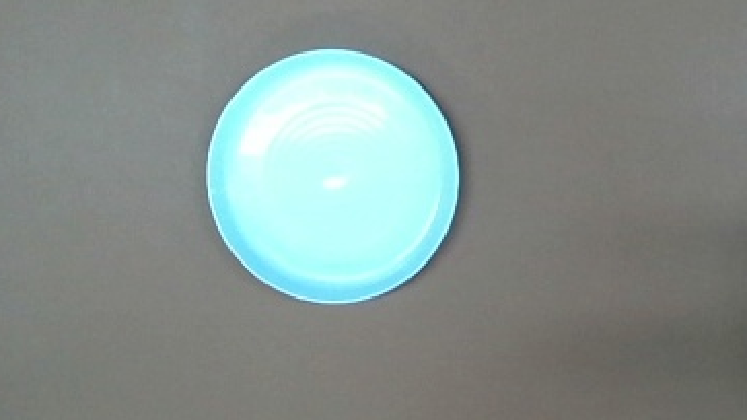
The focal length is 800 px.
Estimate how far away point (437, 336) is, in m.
0.611
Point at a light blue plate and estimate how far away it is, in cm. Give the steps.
Location: (334, 163)
Edge pixels: (332, 50), (332, 301)
Span in pixels = 301 - 50 = 251 px
Real span ~ 18.5 cm
Depth = focal length * real span / span in pixels = 800 * 18.5 / 251 = 59.0 cm
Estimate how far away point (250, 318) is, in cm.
61.5
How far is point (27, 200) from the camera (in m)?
0.612
